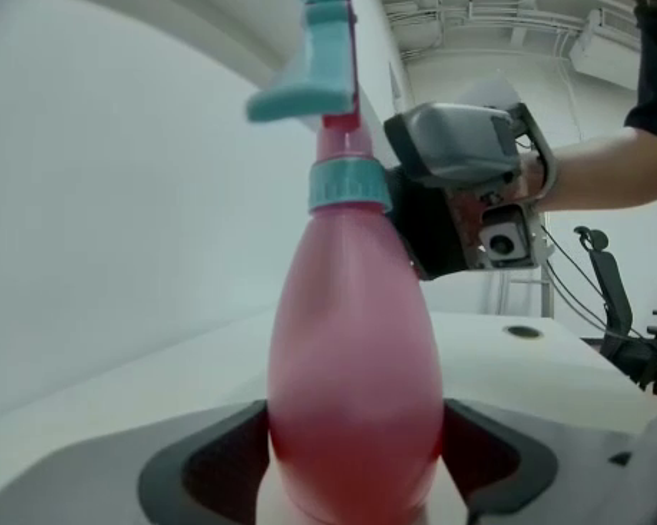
(1) Give the 3D distance separating the surface at (x=463, y=155) and the surface at (x=295, y=338). Roughly is fine.
Solution: roughly 9 centimetres
(2) Along the viewing direction, how far away is the surface at (x=284, y=356)? Roughly is fine.
Solution: roughly 8 centimetres
(3) Need the closer of the surface at (x=481, y=226) and the surface at (x=295, y=338) to the camera.
Solution: the surface at (x=295, y=338)
(4) From the camera's viewpoint, is the surface at (x=463, y=155) closer in than the surface at (x=531, y=378)? Write 1 for yes and 0 for no.
Solution: 1
(5) What's the depth to the surface at (x=332, y=492)? Roughly is fine.
Solution: roughly 6 centimetres
(6) Work out how far the surface at (x=332, y=492) is from the surface at (x=284, y=356). Roughly is fine.
Solution: roughly 6 centimetres
(7) Quick check: how far is the surface at (x=348, y=452) from the surface at (x=481, y=226)? Roughly is fine.
Solution: roughly 16 centimetres
